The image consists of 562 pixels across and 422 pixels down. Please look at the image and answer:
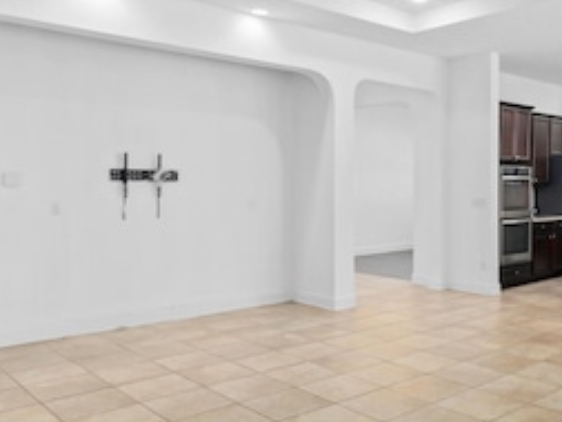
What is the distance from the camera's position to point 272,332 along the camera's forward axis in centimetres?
596

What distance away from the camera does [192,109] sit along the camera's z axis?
673cm

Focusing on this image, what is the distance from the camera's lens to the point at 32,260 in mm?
5914

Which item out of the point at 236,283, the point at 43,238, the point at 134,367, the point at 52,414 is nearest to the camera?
the point at 52,414

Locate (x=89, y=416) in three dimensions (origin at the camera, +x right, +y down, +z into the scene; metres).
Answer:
(-1.07, 1.21, 4.04)

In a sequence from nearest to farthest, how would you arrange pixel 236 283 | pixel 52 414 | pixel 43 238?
pixel 52 414, pixel 43 238, pixel 236 283

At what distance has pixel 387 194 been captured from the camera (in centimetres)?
1202

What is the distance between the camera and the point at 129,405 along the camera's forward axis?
4194 mm

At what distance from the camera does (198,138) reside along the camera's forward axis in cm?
679

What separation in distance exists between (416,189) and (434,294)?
4.79ft

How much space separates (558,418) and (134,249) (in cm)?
429

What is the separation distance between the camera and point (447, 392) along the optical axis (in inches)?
157

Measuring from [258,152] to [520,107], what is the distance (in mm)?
3624

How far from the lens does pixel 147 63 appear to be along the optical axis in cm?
644

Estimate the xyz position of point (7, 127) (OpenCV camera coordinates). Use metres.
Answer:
(-2.14, -0.68, 5.77)

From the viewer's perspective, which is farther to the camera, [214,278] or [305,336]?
[214,278]

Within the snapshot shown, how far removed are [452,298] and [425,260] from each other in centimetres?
101

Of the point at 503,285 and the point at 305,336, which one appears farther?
the point at 503,285

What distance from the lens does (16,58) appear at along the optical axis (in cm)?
579

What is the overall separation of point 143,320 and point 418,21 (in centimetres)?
411

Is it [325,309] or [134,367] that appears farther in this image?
[325,309]

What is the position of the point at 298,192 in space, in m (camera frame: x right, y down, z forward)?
(0.26, -0.22, 7.40)

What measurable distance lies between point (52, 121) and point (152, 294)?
72.1 inches
